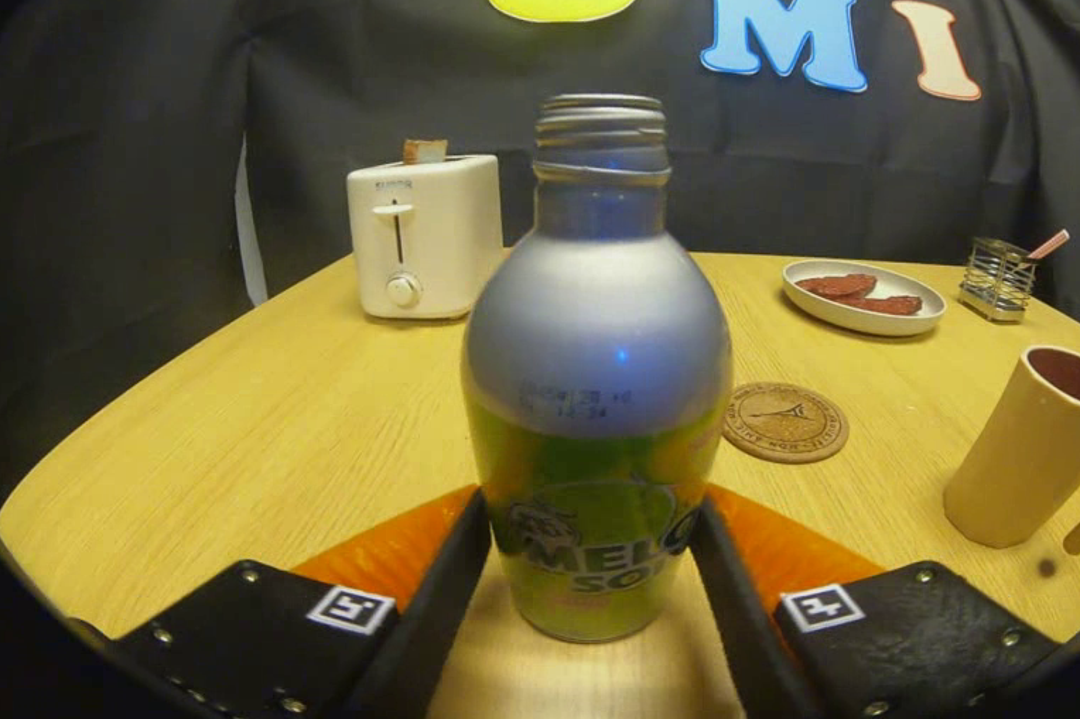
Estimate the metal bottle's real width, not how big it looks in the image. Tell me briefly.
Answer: Maybe 5.6 cm.
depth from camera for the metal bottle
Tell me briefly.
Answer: Maybe 8.3 cm.
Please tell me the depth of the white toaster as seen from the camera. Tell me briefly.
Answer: 34.7 cm from the camera.
